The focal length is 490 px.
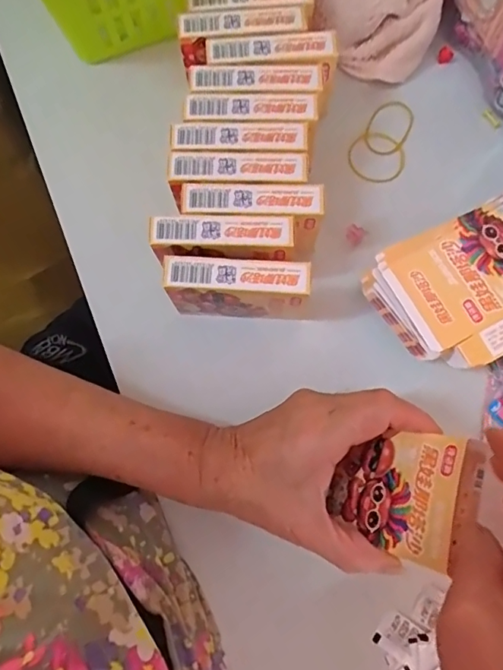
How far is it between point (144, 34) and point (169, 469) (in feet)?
1.158

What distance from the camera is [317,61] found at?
1.090 feet

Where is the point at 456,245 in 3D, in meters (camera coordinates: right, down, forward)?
(0.133, -0.058, 0.317)

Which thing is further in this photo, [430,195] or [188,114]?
[430,195]

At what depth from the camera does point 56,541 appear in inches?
9.31

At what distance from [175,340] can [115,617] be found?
18.1 cm

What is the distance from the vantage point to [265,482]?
0.887ft

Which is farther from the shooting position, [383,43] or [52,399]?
[383,43]

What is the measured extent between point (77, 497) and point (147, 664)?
100mm

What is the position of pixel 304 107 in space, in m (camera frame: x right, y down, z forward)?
(0.035, -0.150, 0.322)

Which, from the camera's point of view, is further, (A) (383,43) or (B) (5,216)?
(B) (5,216)

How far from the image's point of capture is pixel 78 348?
0.431 metres

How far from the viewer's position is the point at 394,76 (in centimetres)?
39.2

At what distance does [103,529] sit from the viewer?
0.285 m

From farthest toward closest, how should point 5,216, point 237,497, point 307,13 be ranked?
point 5,216
point 307,13
point 237,497

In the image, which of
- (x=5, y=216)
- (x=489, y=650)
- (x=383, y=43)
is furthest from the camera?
(x=5, y=216)

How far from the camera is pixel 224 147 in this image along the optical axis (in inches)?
12.51

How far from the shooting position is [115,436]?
0.287 meters

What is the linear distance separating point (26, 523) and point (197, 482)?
0.092 m

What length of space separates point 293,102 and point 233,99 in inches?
1.56

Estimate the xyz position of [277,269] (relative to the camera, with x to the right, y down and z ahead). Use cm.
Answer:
(1.6, -4.0, 29.7)

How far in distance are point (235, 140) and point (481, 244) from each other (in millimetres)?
173

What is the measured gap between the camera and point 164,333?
361mm
